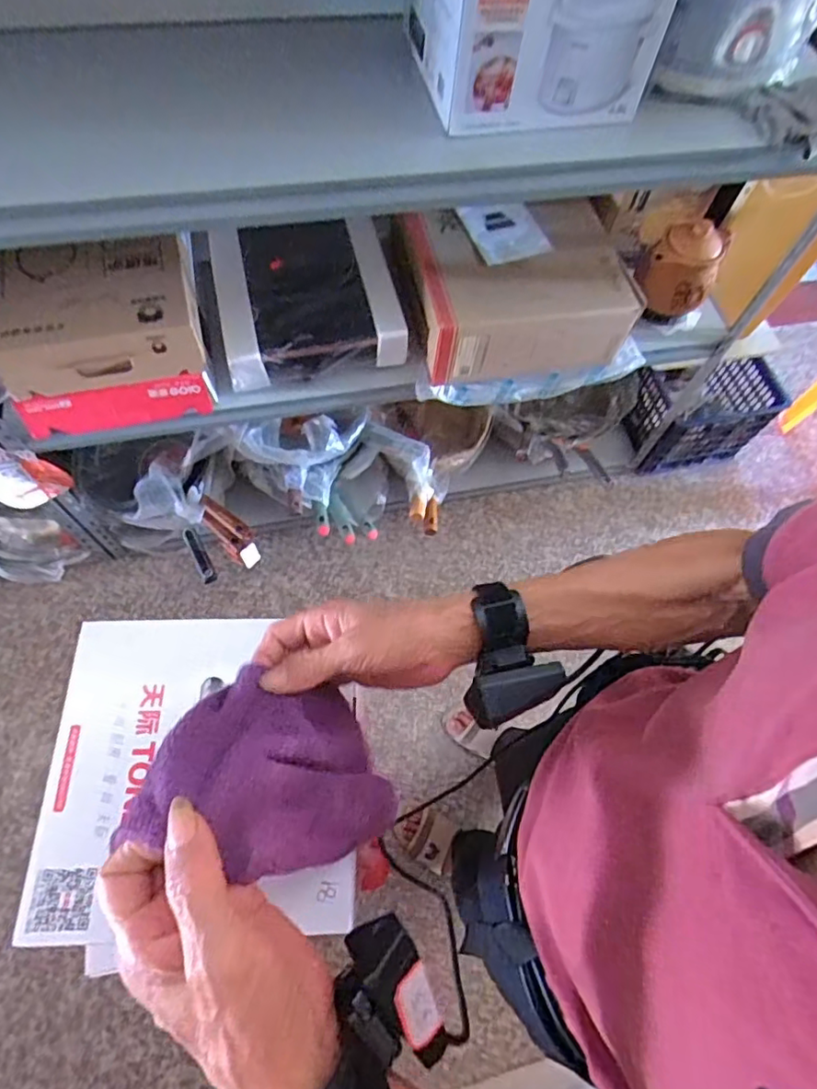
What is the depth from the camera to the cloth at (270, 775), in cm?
38.5
